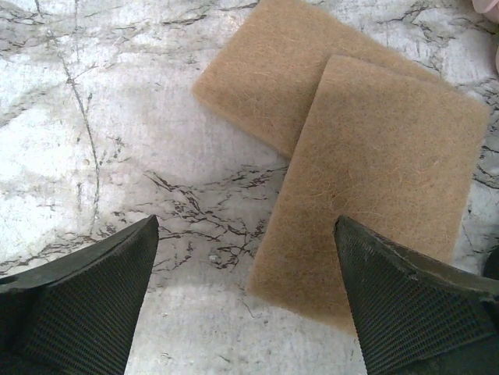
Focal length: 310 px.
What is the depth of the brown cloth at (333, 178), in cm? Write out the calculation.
Real size ~ 15.1 cm
Edge pixels: (220, 114), (453, 246)
Size in the image = sqrt((453 - 220)**2 + (246 - 114)**2) = 268 px
Distance = focal length * real size / size in the image = 310 * 15.1 / 268 = 17.5 cm
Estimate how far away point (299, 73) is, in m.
0.19
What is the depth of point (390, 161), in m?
0.17
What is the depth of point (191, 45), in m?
0.21
